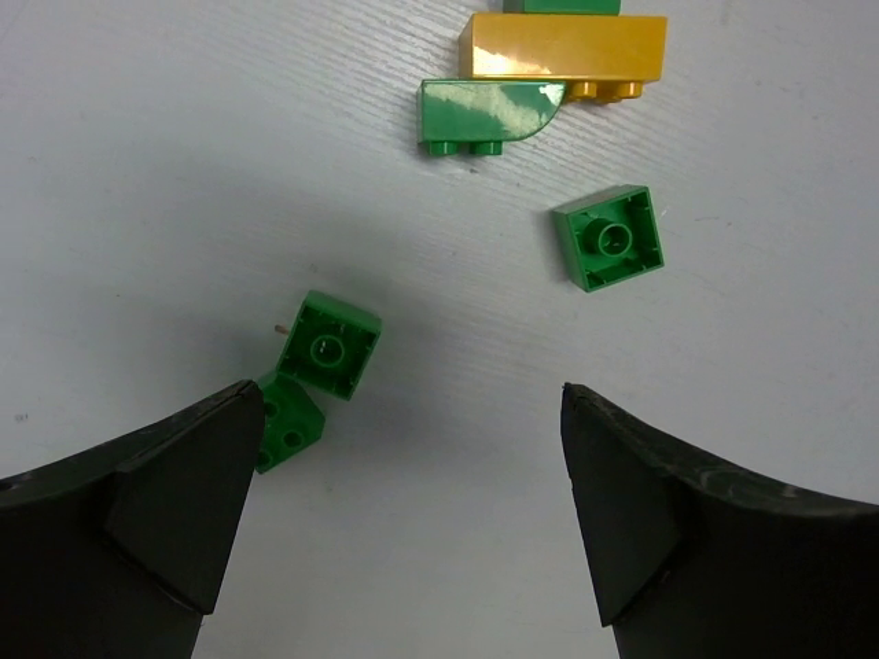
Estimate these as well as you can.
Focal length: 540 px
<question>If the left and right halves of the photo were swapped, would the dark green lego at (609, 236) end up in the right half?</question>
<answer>no</answer>
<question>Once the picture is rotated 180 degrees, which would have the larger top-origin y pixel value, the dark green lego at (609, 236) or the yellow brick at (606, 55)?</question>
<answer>the yellow brick</answer>
